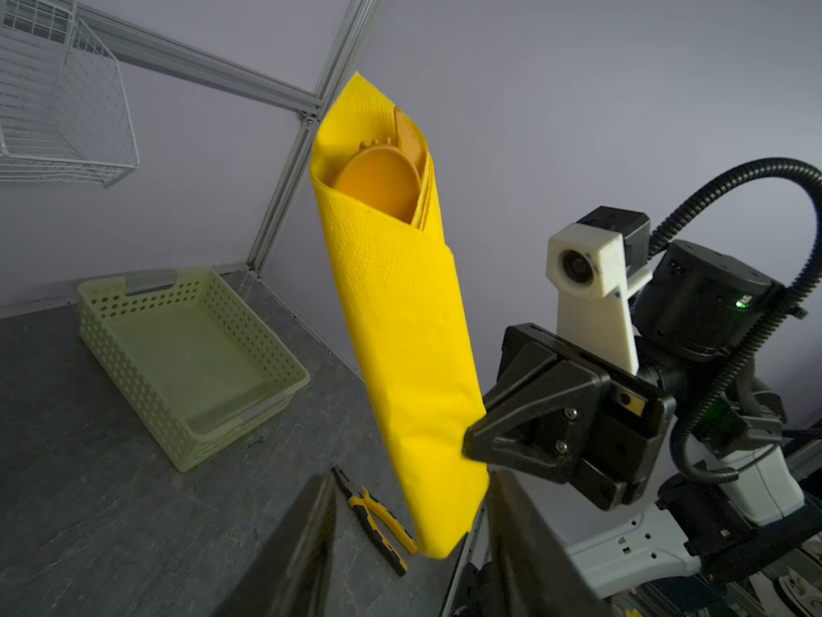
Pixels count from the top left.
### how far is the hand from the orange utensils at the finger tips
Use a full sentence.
The straight-line distance between the gripper tips and the orange utensils is 3.9 inches.

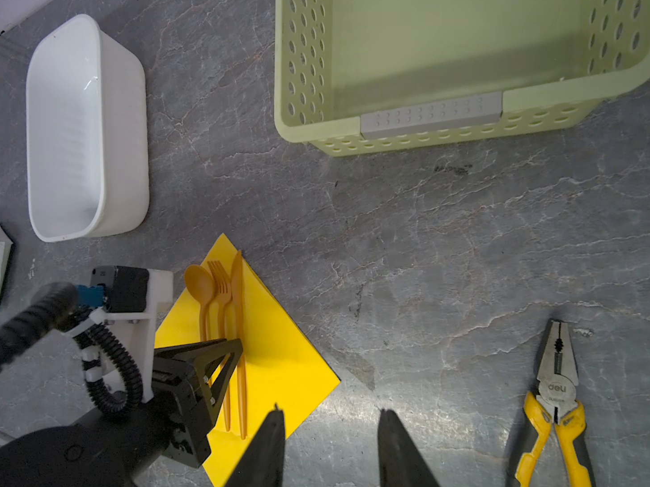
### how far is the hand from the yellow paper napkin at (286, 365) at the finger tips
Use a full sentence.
The straight-line distance between the gripper tips and the yellow paper napkin at (286, 365) is 8.8 inches.

